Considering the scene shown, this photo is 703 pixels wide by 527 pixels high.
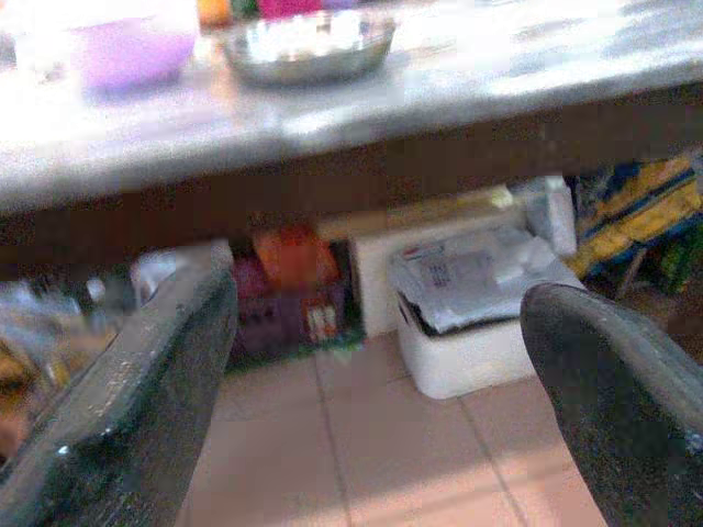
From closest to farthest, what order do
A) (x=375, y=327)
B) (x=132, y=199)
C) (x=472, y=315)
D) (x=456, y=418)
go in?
(x=132, y=199), (x=472, y=315), (x=456, y=418), (x=375, y=327)

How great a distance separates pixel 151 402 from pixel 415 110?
0.910 ft

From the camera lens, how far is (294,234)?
36.21 inches

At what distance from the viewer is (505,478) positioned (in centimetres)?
81.2

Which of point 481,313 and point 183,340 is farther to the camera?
point 481,313

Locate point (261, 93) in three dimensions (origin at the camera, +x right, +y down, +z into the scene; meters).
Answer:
(-0.071, -0.131, 0.350)

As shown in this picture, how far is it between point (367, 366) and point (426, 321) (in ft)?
0.959

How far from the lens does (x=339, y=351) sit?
3.542ft

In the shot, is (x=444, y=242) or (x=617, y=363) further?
(x=444, y=242)

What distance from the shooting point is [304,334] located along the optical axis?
41.49 inches

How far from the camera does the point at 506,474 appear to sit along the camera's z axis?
817mm

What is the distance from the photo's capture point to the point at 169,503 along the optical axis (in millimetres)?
69

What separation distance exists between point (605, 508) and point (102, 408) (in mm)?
79

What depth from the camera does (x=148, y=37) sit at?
0.359 metres

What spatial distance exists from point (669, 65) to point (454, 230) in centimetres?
63.4

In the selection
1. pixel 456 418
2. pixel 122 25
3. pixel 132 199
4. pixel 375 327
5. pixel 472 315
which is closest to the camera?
pixel 132 199

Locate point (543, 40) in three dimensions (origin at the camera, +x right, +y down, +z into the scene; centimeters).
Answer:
(17.6, -20.5, 41.2)

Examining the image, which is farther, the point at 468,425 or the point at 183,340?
the point at 468,425

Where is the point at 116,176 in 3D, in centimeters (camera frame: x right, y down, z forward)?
(-14.7, -5.3, 27.8)

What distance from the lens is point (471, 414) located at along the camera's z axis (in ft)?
2.991

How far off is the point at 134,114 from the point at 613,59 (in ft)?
1.216

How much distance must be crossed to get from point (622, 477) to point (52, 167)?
0.319m

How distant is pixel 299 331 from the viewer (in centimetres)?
104.3
